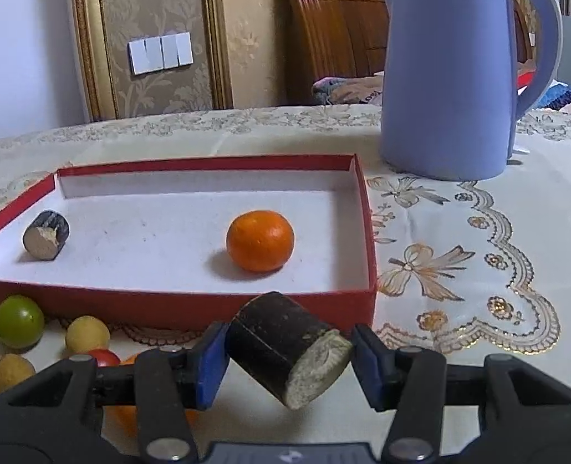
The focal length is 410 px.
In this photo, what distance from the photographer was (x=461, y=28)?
326 millimetres

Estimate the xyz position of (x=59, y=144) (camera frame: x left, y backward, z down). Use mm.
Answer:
(380, -611, -147)

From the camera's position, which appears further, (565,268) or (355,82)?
(355,82)

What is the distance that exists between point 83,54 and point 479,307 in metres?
0.991

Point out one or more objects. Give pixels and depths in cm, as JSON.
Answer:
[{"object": "round orange tangerine", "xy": [261, 240], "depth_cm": 25.5}]

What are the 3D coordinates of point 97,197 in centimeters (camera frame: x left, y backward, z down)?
(19.4, -39.6, -3.6)

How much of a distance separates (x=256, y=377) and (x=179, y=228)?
0.743 ft

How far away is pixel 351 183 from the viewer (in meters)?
0.359

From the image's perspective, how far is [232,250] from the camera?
0.263 m

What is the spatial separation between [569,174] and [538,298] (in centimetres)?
24.8

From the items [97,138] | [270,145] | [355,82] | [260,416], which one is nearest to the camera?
[260,416]

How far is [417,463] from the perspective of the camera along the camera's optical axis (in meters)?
0.053

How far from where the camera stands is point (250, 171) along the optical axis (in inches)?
14.57

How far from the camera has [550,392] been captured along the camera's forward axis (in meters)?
0.068

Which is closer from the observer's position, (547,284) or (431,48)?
(547,284)

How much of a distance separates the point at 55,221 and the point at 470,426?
1.042ft

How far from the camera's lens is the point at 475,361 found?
0.616 feet

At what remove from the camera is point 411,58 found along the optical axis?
36.7 cm
